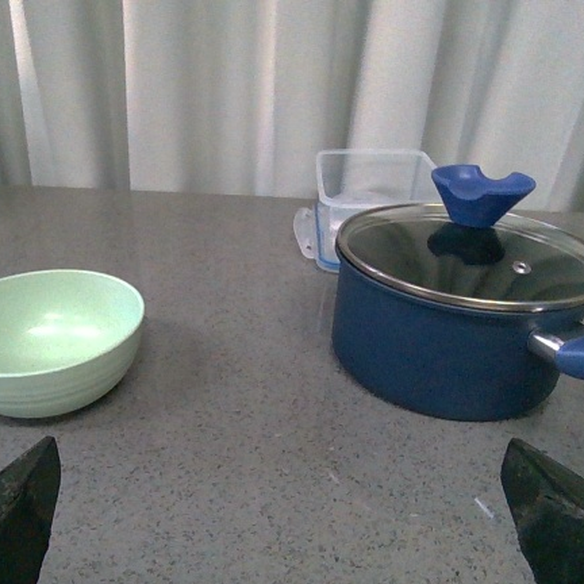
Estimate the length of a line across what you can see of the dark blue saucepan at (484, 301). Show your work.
Physical size ~ 16.8 cm
Edges: (448, 168), (515, 415)
Size in pixels = sqrt((515 - 448)**2 + (415 - 168)**2) = 256 px
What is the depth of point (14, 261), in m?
0.568
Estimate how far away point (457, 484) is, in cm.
30.2
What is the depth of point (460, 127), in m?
0.704
